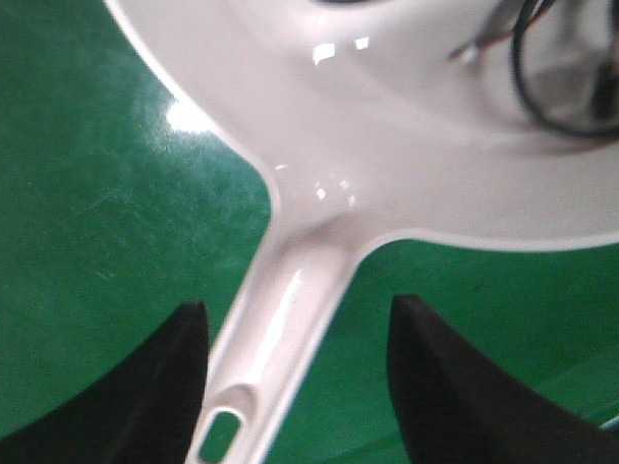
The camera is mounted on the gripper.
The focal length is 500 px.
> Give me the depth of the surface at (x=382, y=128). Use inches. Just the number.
7.8
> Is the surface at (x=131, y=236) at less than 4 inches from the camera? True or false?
False
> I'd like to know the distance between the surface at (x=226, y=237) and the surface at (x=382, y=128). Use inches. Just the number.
3.5
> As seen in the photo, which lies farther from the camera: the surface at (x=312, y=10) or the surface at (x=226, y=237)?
surface at (x=226, y=237)
